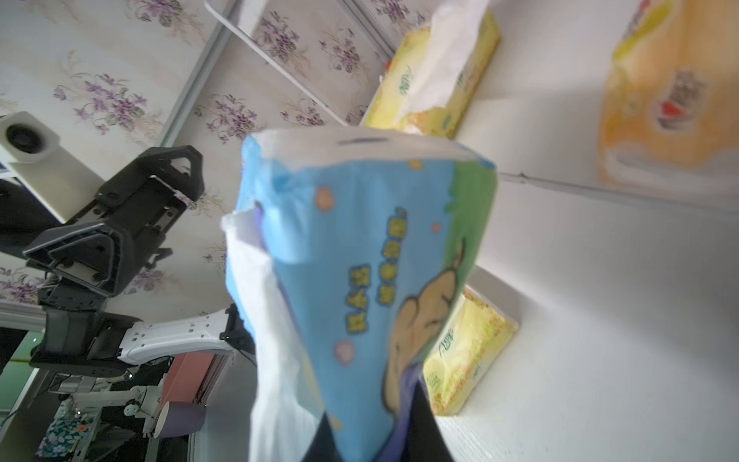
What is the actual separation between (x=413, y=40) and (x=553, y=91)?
15.9 cm

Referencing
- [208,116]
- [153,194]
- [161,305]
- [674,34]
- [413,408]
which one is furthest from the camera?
[161,305]

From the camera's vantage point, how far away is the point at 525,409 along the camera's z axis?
253mm

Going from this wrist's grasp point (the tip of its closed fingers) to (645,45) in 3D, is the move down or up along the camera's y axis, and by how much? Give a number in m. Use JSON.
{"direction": "up", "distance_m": 0.129}

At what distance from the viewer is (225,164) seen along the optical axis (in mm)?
706

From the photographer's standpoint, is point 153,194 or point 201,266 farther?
point 201,266

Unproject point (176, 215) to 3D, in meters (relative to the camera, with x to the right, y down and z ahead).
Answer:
(-0.221, -0.015, 0.292)

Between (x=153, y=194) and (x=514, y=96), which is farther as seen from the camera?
(x=153, y=194)

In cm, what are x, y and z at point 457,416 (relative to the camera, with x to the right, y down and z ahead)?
(9.7, 19.8, 29.3)

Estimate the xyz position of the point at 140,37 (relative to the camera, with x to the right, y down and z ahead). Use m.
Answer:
(-0.497, -0.383, 0.554)

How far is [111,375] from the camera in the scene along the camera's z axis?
0.462m

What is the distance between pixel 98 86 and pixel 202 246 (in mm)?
389

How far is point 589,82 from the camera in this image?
16.2cm

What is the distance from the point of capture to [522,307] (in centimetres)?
28.7

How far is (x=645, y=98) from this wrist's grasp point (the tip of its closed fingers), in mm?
165

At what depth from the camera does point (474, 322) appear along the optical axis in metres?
0.268

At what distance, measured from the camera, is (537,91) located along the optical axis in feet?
0.614

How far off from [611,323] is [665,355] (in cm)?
3.6

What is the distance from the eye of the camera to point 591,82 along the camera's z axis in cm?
16.1

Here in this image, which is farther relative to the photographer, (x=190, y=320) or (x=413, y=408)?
(x=190, y=320)

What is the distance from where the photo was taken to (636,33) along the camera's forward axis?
0.124 m

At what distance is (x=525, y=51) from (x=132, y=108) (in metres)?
0.768

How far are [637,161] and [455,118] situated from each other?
129 mm

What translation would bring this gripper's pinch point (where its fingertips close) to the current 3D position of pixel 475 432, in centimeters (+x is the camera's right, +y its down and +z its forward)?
(10.9, 15.0, 18.0)

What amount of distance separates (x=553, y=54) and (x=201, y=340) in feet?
2.052

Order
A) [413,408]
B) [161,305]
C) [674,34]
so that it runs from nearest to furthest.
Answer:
1. [413,408]
2. [674,34]
3. [161,305]

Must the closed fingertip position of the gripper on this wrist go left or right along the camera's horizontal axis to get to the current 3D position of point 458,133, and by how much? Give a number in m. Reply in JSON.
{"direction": "right", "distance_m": 0.077}
